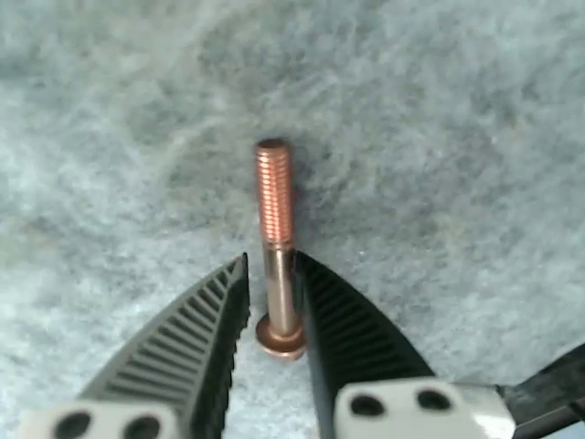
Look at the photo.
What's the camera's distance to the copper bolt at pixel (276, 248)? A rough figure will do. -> 0.13 m.
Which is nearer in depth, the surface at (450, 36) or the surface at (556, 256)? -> The surface at (450, 36).
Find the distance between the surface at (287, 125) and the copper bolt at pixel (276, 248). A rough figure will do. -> 0.04 m.
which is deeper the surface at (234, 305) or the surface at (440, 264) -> The surface at (440, 264).
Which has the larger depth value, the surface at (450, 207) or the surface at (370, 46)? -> The surface at (450, 207).
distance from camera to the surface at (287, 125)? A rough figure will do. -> 0.11 m.
